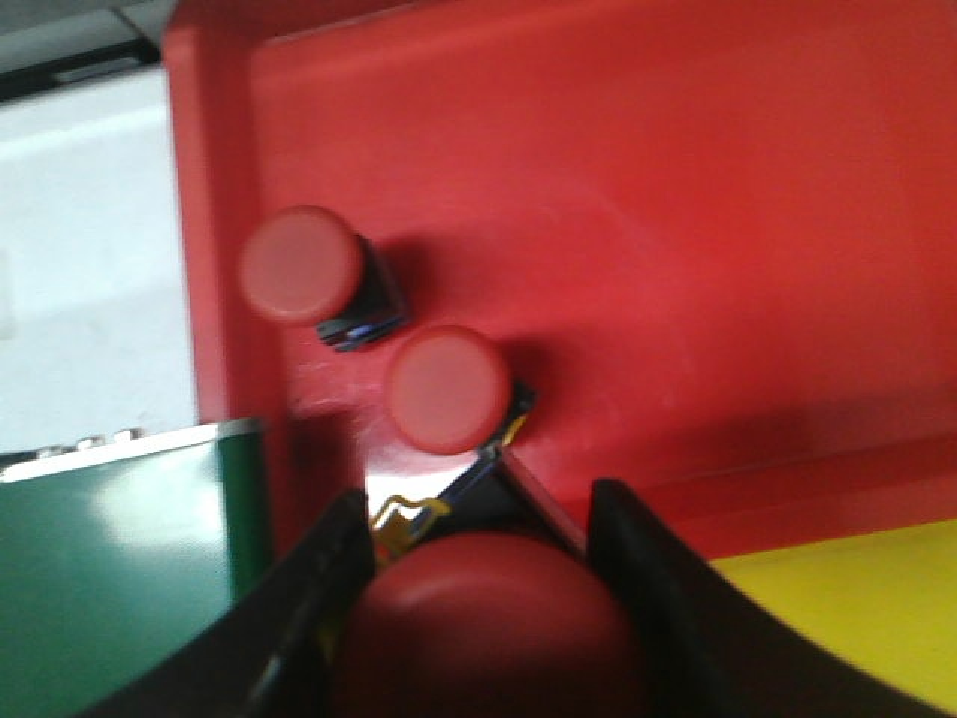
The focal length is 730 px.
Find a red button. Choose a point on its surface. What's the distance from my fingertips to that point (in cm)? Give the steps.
Where the fingertips would meet: at (492, 543), depth ≈ 11.7 cm
Red button: at (301, 268), depth ≈ 23.5 cm
Forward = object depth − fingertip depth = 23.5 − 11.7 = 11.8 cm
Right of the fingertips ≈ -5.8 cm
Down from the fingertips ≈ -5.5 cm
Total distance = √(forward² + right² + down²) = √(11.8² + (-5.8)² + (-5.5)²) = 14.3 cm
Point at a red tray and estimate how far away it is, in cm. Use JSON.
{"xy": [690, 205], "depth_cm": 29.0}
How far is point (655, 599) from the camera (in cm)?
8.1
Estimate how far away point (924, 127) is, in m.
0.28
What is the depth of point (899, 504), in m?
0.23
